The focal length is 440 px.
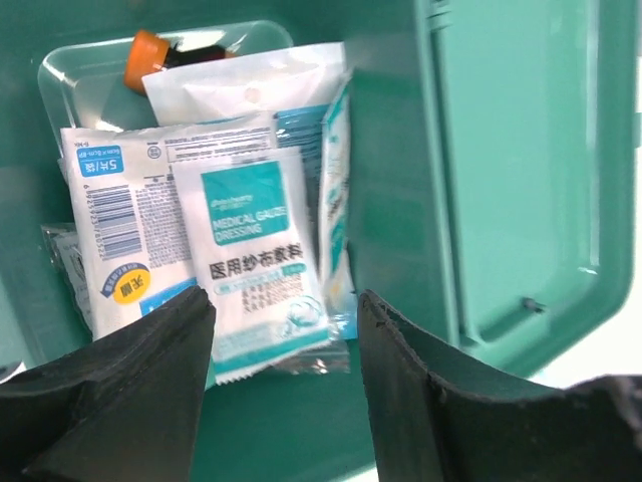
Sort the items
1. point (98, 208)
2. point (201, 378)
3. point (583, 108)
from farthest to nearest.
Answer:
point (583, 108)
point (98, 208)
point (201, 378)

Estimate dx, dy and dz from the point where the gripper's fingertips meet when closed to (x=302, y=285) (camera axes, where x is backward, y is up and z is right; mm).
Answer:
(-57, -3, 4)

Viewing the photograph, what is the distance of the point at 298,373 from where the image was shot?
0.828 ft

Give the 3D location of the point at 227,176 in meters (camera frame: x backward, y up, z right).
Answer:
(-0.184, 0.028, -0.040)

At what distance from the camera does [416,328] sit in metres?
0.106

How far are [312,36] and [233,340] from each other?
0.160 m

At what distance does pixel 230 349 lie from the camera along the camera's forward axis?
0.644 feet

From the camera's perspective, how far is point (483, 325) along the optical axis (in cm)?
23.9

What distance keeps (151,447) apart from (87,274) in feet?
0.333

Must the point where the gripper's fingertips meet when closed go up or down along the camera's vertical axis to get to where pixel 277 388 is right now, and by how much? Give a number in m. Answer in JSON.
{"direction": "down", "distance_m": 0.065}

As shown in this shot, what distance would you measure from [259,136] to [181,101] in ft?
0.124

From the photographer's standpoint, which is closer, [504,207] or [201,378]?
[201,378]

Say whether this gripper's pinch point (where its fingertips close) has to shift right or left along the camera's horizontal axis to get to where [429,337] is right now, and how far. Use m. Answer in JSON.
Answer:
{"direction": "right", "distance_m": 0.038}

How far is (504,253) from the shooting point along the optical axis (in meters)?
0.246

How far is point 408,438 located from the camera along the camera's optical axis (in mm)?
76

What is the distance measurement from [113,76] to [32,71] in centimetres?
3.8

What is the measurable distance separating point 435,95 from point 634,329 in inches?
15.35

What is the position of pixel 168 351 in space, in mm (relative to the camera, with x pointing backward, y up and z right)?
(-97, -25, -35)

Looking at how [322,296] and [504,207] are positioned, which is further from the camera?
[504,207]

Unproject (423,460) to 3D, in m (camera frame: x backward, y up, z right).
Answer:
(-0.067, -0.034, 0.016)

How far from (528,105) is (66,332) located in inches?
9.67

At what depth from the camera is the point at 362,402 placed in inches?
8.77

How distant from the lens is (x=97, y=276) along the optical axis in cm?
16.7

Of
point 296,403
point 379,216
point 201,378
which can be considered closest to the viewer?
point 201,378

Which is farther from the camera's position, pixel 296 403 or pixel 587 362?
pixel 587 362

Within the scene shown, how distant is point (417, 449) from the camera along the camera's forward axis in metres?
0.071

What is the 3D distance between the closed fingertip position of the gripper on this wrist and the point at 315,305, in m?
0.064
